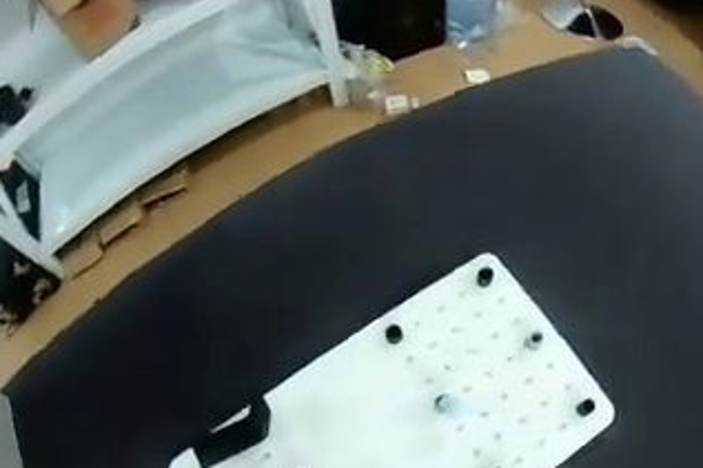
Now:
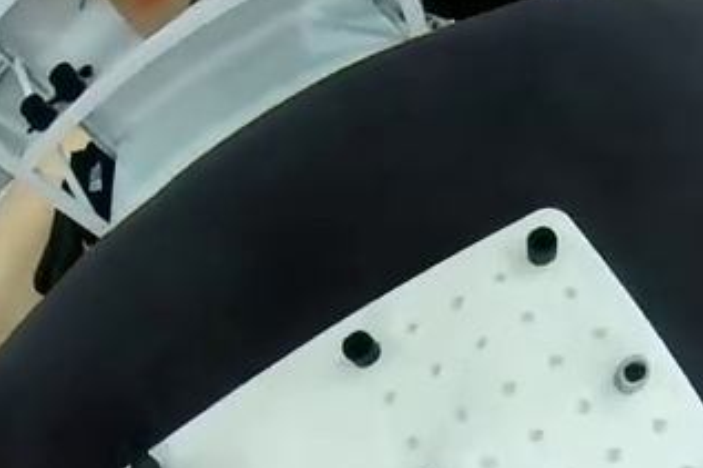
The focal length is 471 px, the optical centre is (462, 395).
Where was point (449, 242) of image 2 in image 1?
[430, 275]
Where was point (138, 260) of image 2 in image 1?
[199, 282]
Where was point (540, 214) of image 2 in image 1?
[482, 257]
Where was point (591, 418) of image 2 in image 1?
[516, 363]
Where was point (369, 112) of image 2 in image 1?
[365, 184]
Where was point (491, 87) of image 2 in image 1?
[443, 171]
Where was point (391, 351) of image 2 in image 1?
[408, 336]
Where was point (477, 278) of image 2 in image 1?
[449, 295]
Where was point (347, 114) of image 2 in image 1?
[350, 184]
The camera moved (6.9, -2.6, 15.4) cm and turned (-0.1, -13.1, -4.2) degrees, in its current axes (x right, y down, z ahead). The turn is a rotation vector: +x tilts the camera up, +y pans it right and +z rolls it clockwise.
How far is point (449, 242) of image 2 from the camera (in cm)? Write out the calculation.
Match in image 1: (430, 275)
Lens distortion: small
Corrected for the turn = (430, 275) rotated by (0.1, 13.1, 4.2) degrees = (547, 275)
Shift in x = 547 − 449 = 98 px
Pixels from centre = 547 − 462 = 85 px
Depth = (focal length × move right − pixels from centre × move ahead) ÷ shift = (471 × 6.9 − 85 × 15.4) ÷ 98 = (3249.9 − 1309) ÷ 98 = 1940.9 ÷ 98 = 19.8 cm
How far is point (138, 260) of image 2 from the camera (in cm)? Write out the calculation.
Match in image 1: (199, 282)
Lens distortion: too large to triangulate
Depth ≈ 23.0 cm
